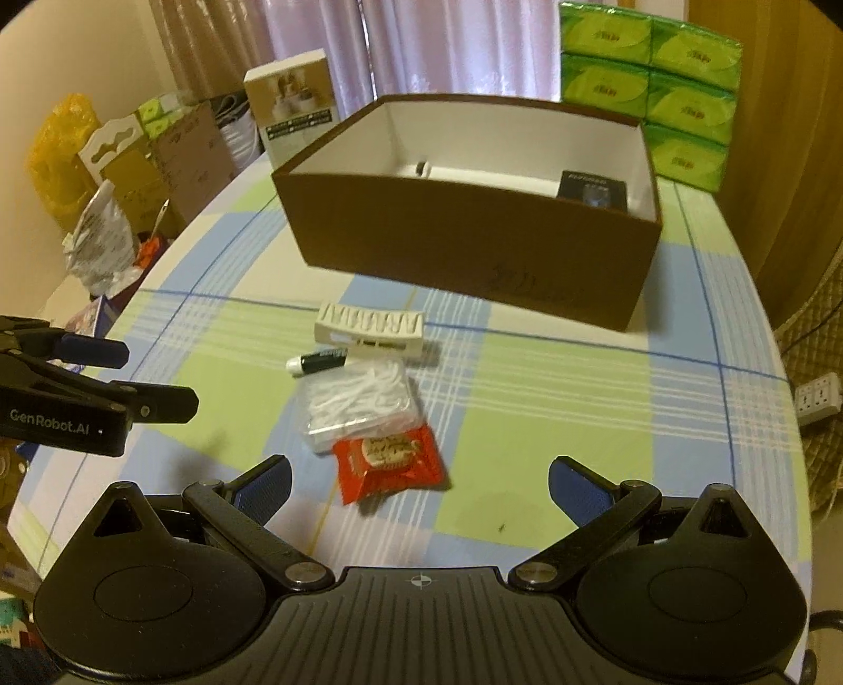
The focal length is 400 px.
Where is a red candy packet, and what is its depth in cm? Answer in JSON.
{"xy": [405, 460], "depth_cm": 25.0}
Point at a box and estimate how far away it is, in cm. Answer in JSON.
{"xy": [434, 191], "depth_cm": 27.8}
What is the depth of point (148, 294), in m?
0.445
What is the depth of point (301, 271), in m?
0.416
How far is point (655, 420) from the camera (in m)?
0.263
